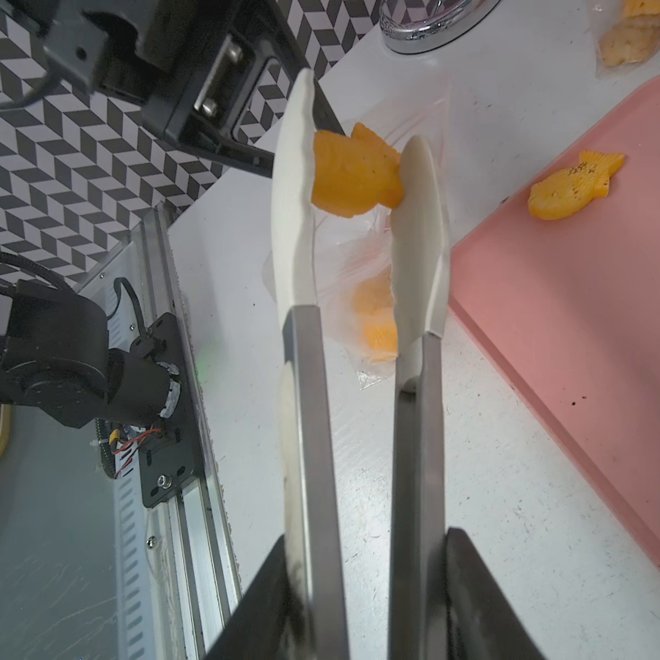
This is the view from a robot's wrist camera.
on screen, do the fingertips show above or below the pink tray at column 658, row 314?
below
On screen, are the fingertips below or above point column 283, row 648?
above
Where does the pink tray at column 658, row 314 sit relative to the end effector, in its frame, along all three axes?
right: 178 mm, up: 5 mm and forward: 139 mm
